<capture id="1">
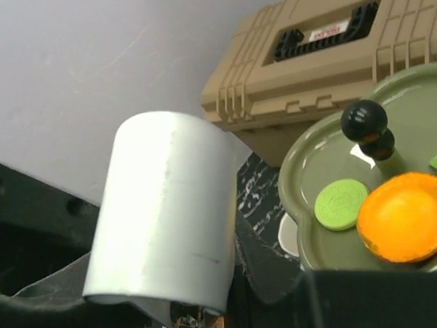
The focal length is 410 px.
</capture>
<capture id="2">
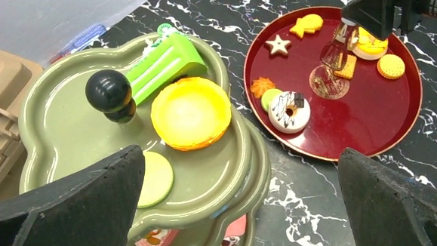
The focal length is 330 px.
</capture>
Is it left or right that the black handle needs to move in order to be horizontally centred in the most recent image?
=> right
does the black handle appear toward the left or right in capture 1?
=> right
